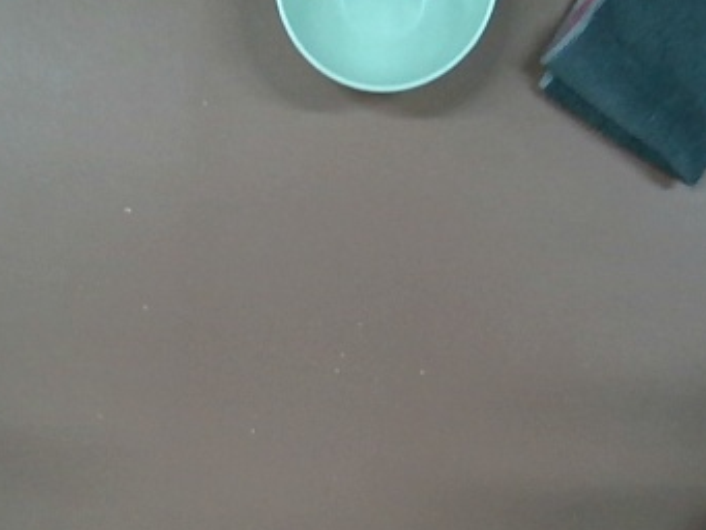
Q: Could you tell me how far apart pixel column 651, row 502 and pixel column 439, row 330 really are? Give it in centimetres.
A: 17.9 cm.
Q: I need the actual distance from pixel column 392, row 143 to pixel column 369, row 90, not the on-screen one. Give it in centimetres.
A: 4.7 cm.
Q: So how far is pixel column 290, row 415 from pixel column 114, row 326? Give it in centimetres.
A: 12.9 cm.
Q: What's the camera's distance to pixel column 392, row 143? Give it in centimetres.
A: 50.3 cm.
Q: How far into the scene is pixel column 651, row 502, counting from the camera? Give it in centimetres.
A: 51.8 cm.
